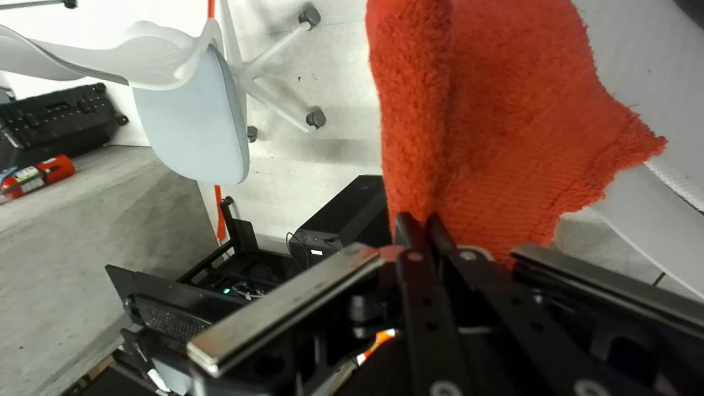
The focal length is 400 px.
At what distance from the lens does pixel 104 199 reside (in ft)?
5.86

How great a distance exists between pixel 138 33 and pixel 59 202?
0.91m

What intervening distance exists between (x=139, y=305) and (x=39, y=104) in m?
1.24

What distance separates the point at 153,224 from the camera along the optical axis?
1982 mm

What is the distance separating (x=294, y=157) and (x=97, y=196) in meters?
0.88

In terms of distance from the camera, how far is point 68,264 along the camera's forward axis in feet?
5.54

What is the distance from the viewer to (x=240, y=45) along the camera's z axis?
159.8 cm

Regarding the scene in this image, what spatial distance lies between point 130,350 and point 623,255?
188.7 cm

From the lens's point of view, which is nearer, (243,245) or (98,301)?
(98,301)

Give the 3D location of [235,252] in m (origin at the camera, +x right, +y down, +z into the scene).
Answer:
(-0.617, 0.290, 2.147)

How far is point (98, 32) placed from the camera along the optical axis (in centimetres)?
209.6

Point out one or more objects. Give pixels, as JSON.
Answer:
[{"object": "cloth", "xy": [495, 121]}]

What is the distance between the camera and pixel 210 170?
1.35 m

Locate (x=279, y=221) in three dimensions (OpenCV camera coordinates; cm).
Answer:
(-35.1, 11.4, 198.3)

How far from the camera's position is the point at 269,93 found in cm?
148.9

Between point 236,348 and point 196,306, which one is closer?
point 236,348

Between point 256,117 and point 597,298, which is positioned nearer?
point 597,298

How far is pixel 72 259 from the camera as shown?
169.9 centimetres
